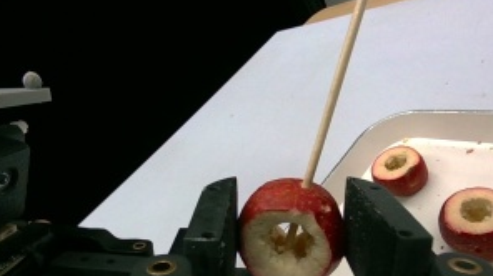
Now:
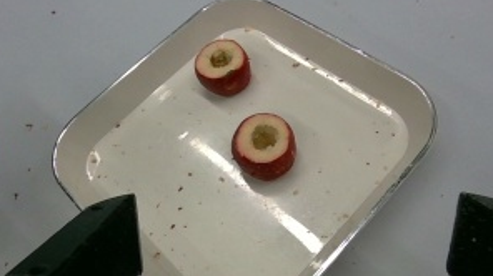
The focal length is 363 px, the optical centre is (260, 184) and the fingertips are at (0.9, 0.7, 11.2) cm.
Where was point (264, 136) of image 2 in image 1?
[472, 213]
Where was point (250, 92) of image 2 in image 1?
[432, 186]
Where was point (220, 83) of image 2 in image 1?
[403, 182]
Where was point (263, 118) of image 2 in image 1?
[467, 193]
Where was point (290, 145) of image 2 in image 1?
out of view
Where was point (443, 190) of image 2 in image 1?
out of view
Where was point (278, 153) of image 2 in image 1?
out of view
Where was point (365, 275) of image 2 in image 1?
out of view
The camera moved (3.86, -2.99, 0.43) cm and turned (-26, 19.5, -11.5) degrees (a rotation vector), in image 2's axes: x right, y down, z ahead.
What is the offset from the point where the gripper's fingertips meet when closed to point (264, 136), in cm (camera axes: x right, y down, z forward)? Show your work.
In image 1: (472, 213)
Lens distortion: small
With the camera's turn undone = (472, 213) rotated by (26, -19.5, 11.5) degrees = (341, 76)
Disparity in x = 341 - 264 = 77 px
Pixels from centre = 341 - 260 = 81 px
Depth = (focal length * move right - pixels from centre * move ahead) / disparity = (363 * 3.86 - 81 * 0.43) / 77 = (1401.18 - 34.83) / 77 = 1366.35 / 77 = 17.7 cm
Right of the camera = (x - centre x) * depth / focal length = (264 - 260) * 17.7 / 363 = 0.2 cm
Down from the camera = (y - centre y) * depth / focal length = (136 - 184) * 17.7 / 363 = -2.3 cm
From the fingertips = (right, down, depth) - fingertips = (0.2, -2.3, 17.7) - (0.9, 0.7, 11.2) = (-0.7, -3.0, 6.5) cm
If I closed now, would that point be between the fingertips? no
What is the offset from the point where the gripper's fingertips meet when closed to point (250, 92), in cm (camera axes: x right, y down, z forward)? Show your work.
In image 1: (432, 186)
Lens distortion: small
With the camera's turn undone = (432, 186) rotated by (26, -19.5, 11.5) degrees = (317, 41)
Disparity in x = 317 - 250 = 67 px
Pixels from centre = 317 - 260 = 57 px
Depth = (focal length * move right - pixels from centre * move ahead) / disparity = (363 * 3.86 - 57 * 0.43) / 67 = (1401.18 - 24.51) / 67 = 1376.67 / 67 = 20.5 cm
Right of the camera = (x - centre x) * depth / focal length = (250 - 260) * 20.5 / 363 = -0.6 cm
Down from the camera = (y - centre y) * depth / focal length = (92 - 184) * 20.5 / 363 = -5.2 cm
From the fingertips = (right, down, depth) - fingertips = (-0.6, -5.2, 20.5) - (0.9, 0.7, 11.2) = (-1.5, -5.9, 9.3) cm
If I closed now, would that point be between the fingertips? no
